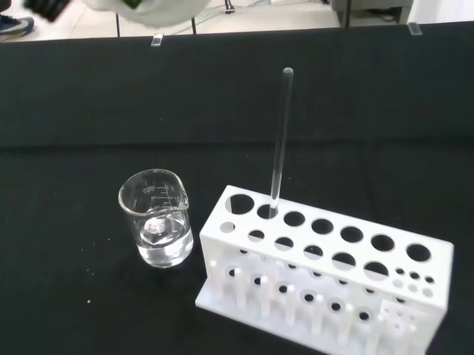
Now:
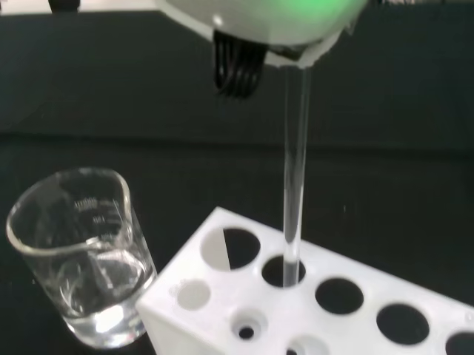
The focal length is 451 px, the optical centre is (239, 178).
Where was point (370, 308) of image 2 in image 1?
[308, 222]
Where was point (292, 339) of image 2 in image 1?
[276, 239]
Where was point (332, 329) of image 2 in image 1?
[293, 232]
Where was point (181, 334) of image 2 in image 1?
[224, 244]
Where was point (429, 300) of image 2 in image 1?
[333, 216]
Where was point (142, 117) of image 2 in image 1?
[146, 125]
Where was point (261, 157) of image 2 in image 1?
[235, 149]
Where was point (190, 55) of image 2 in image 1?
[168, 73]
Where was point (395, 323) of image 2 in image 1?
[319, 226]
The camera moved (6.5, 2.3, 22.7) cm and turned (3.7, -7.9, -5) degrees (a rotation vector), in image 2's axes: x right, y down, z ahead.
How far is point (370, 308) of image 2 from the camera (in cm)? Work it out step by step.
Match in image 1: (308, 222)
Lens distortion: small
With the camera's turn undone = (308, 222) rotated by (-3.7, 7.9, 5) degrees = (369, 262)
Parallax in y = 262 − 308 = -46 px
Pixels from centre = 262 − 178 = 84 px
Depth = (focal length × move down − pixels from centre × move ahead) / parallax = (451 × 2.3 − 84 × 22.7) / (-46) = (1037.3 − 1906.8) / (-46) = -869.5 / (-46) = 18.9 cm
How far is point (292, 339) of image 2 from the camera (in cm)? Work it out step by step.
Match in image 1: (276, 239)
Lens distortion: small
With the camera's turn undone = (276, 239) rotated by (-3.7, 7.9, 5) degrees = (333, 276)
Parallax in y = 276 − 339 = -63 px
Pixels from centre = 276 − 178 = 98 px
Depth = (focal length × move down − pixels from centre × move ahead) / parallax = (451 × 2.3 − 98 × 22.7) / (-63) = (1037.3 − 2224.6) / (-63) = -1187.3 / (-63) = 18.8 cm
